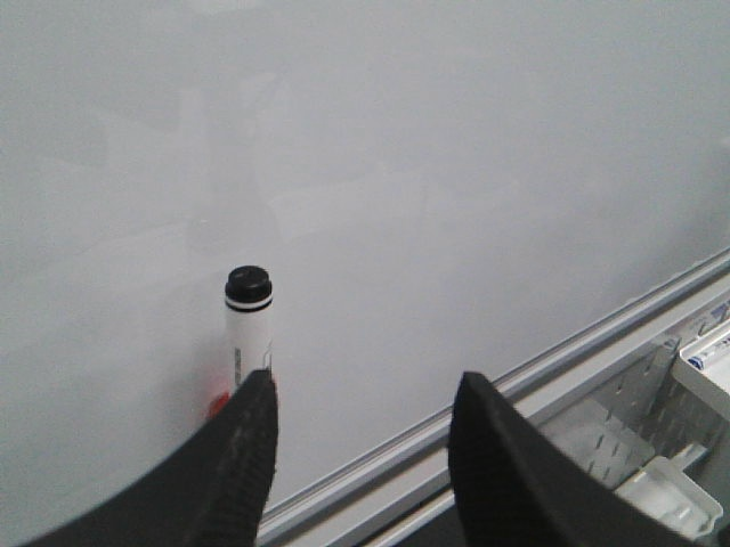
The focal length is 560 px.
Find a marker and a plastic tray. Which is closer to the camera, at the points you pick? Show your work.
Marker: pixel (249, 331), depth ~ 18.4 cm
Plastic tray: pixel (664, 488), depth ~ 64.1 cm
Comparison: 18.4 < 64.1
Closer to the camera: marker
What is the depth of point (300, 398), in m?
0.243
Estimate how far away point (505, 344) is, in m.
0.325
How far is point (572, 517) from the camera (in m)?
0.068
